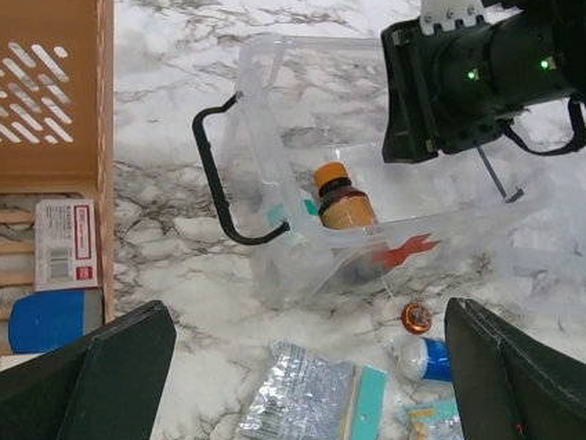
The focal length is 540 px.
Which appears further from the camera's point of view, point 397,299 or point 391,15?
point 391,15

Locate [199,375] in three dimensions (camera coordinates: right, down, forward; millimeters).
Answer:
(-64, 107, 373)

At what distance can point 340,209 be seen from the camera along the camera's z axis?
0.428m

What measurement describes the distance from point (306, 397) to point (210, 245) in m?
0.138

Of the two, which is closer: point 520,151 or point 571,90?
point 571,90

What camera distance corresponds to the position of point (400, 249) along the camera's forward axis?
1.284 feet

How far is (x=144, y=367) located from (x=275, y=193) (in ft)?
0.758

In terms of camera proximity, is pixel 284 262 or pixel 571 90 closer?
pixel 571 90

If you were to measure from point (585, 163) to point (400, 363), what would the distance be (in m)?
0.389

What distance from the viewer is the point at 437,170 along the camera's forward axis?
0.542 metres

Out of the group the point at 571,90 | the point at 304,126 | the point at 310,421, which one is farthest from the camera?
the point at 304,126

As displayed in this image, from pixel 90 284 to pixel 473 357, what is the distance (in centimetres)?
29.9

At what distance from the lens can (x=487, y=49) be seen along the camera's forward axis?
0.332 m

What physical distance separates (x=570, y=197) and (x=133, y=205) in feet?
1.511

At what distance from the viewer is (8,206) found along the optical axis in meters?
0.393

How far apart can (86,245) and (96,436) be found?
0.962 feet

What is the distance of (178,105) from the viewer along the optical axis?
1.603ft

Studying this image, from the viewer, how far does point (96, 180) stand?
41.1cm

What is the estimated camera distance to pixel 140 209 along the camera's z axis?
426mm

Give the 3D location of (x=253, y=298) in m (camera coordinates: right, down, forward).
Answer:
(-0.029, 0.060, 0.415)

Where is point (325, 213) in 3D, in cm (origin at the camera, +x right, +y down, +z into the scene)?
(2.7, -0.5, 43.5)

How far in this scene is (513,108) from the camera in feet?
1.125

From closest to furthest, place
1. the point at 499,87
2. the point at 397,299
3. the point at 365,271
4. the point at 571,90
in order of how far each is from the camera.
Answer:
the point at 571,90 → the point at 499,87 → the point at 365,271 → the point at 397,299
